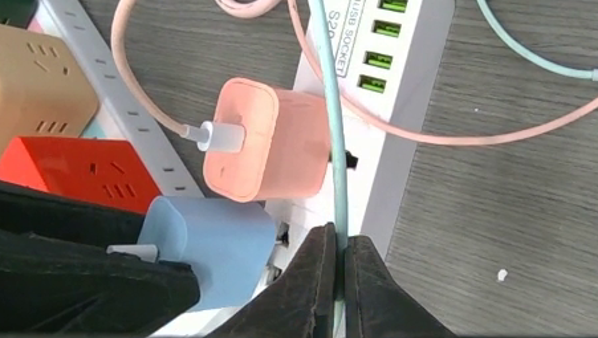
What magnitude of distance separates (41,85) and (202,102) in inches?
3.06

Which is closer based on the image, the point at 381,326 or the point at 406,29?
the point at 381,326

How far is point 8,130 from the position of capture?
0.956 feet

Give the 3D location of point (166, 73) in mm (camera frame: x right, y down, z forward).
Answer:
(-74, -54, 335)

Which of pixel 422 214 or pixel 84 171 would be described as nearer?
pixel 422 214

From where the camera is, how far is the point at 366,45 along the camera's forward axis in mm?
224

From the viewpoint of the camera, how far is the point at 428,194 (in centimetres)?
24.1

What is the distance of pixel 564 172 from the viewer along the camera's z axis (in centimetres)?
20.9

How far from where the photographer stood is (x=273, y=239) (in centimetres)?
23.0

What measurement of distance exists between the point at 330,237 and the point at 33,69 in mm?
220

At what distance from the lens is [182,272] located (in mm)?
197

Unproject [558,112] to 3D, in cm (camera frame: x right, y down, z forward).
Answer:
(9.9, -2.2, 21.0)

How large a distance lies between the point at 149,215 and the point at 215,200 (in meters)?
0.025

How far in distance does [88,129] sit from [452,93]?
20.1 cm

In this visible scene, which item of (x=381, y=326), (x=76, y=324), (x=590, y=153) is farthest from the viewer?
(x=590, y=153)

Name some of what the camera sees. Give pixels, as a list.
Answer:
- mint cable (330, 61)

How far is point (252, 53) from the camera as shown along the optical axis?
0.976ft

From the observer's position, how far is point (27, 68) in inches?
11.60
